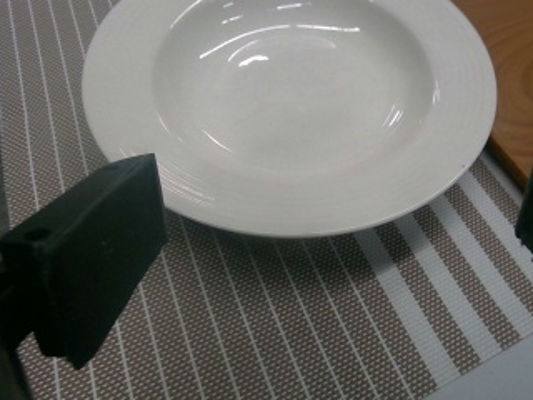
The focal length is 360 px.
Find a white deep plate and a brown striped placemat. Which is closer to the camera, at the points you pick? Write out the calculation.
White deep plate: pixel (307, 107), depth ~ 21.3 cm
Brown striped placemat: pixel (358, 315), depth ~ 16.5 cm
Compare the depths: 16.5 < 21.3
Closer: brown striped placemat
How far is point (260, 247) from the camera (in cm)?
17.8
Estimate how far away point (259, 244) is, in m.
0.179
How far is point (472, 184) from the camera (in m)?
0.202
